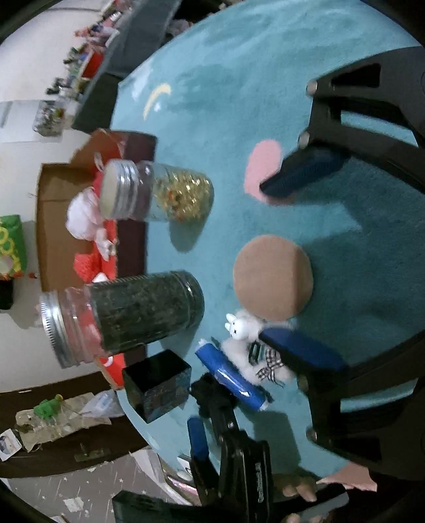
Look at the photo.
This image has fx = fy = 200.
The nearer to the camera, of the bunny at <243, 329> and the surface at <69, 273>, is the bunny at <243, 329>.
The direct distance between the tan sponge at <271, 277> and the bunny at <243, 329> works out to 39 mm.
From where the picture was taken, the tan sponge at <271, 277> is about 110 mm away.
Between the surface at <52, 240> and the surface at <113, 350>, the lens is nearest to the surface at <113, 350>.
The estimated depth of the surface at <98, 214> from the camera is 310 mm.
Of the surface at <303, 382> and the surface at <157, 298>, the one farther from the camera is the surface at <157, 298>.
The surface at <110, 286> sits 132 mm from the camera.
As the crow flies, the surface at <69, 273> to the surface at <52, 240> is 84 mm.
